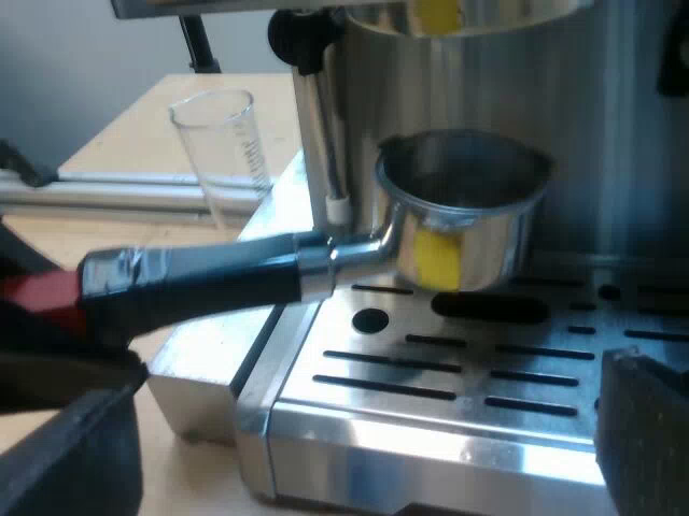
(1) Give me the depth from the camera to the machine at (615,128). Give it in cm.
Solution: 28.9 centimeters
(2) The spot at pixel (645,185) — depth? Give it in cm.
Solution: 30.2 centimeters
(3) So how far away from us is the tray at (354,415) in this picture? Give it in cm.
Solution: 28.3 centimeters
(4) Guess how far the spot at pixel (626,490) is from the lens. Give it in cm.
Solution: 9.7 centimeters
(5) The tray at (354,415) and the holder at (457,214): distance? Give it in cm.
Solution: 11.6 centimeters
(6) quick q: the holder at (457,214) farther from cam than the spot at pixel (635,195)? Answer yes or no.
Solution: no
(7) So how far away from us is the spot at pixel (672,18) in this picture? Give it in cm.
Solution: 25.6 centimeters
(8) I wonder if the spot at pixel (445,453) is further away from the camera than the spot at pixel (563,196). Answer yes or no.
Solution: no
